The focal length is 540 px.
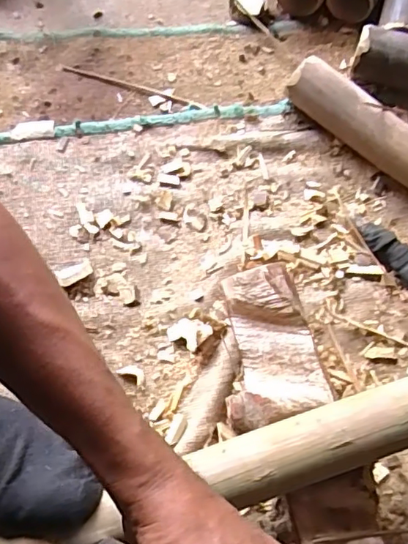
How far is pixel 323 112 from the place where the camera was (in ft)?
1.960

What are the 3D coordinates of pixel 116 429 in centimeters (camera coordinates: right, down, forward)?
(-4.8, 8.6, 29.5)

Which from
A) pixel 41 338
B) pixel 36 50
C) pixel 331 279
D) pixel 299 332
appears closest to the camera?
pixel 41 338

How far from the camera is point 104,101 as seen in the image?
624 mm

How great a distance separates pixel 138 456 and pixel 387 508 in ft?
1.066

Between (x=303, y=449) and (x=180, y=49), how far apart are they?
0.472 m

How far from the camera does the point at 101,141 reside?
23.84 inches

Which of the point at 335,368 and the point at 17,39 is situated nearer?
the point at 335,368

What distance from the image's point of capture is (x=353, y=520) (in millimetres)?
474

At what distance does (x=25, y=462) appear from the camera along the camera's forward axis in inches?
17.75

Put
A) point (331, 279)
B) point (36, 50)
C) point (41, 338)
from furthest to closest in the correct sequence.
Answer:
1. point (36, 50)
2. point (331, 279)
3. point (41, 338)

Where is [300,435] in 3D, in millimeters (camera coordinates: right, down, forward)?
(77, 131, 444)

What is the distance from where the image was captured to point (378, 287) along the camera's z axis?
1.887ft

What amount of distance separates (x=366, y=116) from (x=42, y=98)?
36.0 cm

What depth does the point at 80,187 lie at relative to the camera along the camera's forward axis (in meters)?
0.589

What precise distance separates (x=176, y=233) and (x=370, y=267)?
0.680ft

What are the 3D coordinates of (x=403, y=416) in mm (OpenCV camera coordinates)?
(156, 114, 439)

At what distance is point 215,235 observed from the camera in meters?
0.584

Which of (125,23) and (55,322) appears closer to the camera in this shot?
(55,322)

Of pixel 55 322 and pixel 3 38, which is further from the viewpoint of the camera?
pixel 3 38

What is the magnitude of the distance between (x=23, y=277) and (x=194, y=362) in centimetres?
27.9

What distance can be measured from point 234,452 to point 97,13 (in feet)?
1.753

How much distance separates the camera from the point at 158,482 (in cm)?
29.4
